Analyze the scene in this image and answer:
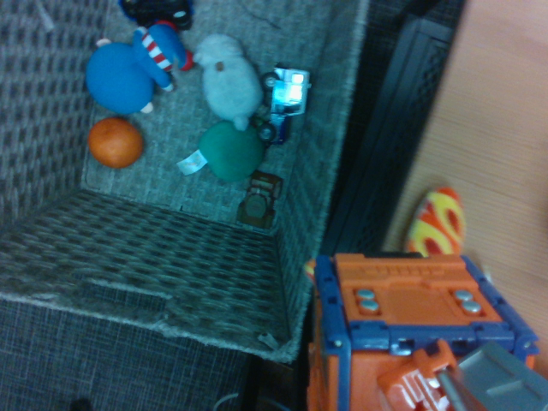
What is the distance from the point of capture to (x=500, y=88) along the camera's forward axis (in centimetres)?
33.9

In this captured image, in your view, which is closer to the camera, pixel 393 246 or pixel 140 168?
pixel 393 246

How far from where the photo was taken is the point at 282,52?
0.482 m

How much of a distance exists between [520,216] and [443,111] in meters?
0.089

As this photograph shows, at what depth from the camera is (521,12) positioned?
1.076 ft

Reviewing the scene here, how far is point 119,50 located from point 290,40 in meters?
0.153

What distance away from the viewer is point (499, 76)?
1.108 ft

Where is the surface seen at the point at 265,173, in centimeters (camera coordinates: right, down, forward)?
(-0.9, -2.7, 51.3)

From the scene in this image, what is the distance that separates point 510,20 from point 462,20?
0.028m

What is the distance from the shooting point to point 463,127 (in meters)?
0.346

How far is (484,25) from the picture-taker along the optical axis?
1.090 ft

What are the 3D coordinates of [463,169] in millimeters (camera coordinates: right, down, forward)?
(128, -21, 354)

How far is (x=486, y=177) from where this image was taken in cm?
35.3

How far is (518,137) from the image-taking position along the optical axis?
34.5cm

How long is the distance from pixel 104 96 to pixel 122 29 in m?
0.067

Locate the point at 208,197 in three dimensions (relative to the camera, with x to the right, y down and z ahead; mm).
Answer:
(-67, -3, 521)

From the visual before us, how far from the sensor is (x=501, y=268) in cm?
36.8

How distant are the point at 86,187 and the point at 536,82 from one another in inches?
15.91

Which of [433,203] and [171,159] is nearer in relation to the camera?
[433,203]

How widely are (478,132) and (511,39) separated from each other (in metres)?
0.060

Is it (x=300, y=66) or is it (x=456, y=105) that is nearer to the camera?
(x=456, y=105)
